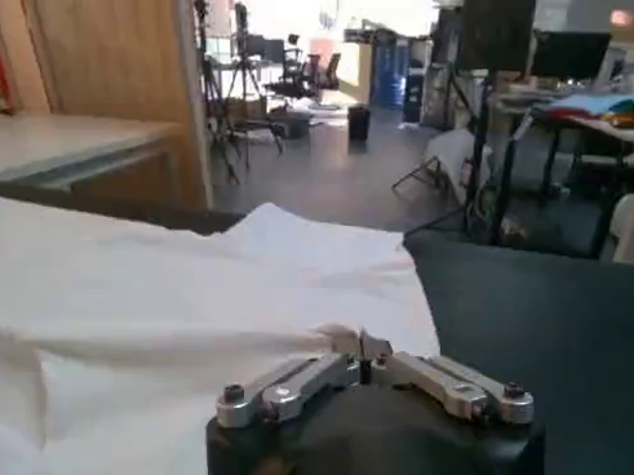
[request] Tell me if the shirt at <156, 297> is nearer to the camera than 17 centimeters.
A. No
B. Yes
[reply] A
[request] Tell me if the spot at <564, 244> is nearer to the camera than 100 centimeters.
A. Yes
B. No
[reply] B
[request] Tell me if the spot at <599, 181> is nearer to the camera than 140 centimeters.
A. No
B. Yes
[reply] A
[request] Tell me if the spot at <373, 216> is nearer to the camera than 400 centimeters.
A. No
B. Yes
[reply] B
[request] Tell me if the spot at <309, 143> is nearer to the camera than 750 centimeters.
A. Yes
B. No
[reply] A
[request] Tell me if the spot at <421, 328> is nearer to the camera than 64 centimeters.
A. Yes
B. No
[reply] A
